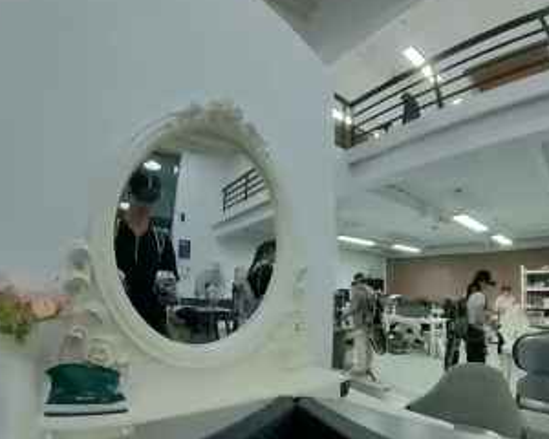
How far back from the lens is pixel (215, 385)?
0.613 m
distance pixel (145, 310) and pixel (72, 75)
0.607 m
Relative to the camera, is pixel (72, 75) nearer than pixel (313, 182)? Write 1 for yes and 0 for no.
1
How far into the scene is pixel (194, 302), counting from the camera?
0.693 m
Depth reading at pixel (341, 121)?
3.784 m
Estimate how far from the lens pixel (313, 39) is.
4.678 m
